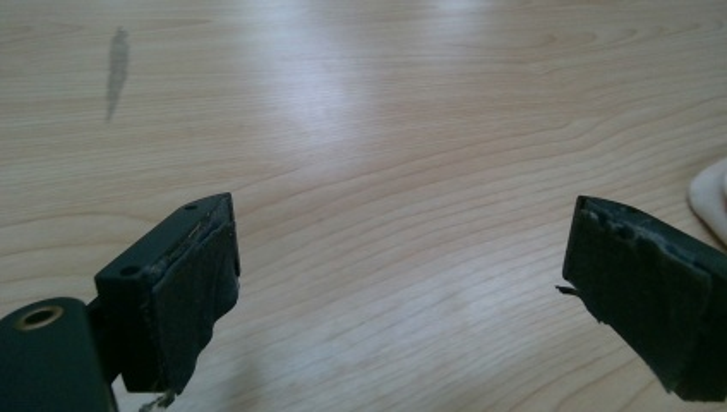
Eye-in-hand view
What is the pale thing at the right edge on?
On a wood-grain tabletop
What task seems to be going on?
Unclear; an open gripper over a mostly bare table
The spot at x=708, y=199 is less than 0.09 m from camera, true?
No
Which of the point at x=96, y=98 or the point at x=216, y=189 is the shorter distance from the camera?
The point at x=216, y=189
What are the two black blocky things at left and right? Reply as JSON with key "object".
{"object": "gripper fingers"}
